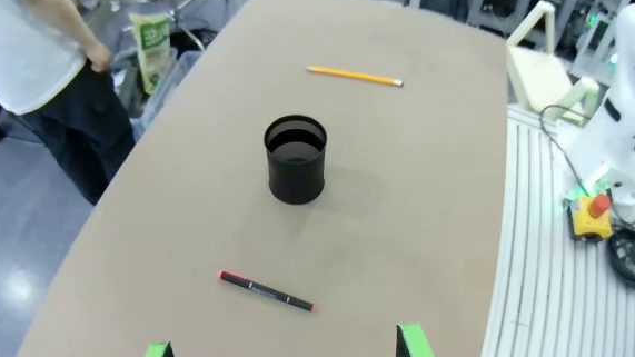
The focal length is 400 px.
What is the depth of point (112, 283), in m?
0.54
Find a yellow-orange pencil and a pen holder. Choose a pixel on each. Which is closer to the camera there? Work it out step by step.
Yellow-orange pencil: at (313, 68), depth ≈ 70.9 cm
Pen holder: at (295, 140), depth ≈ 55.9 cm
Depths: 55.9 < 70.9
Closer to the camera: pen holder
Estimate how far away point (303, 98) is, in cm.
67.8
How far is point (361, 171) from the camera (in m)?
0.60
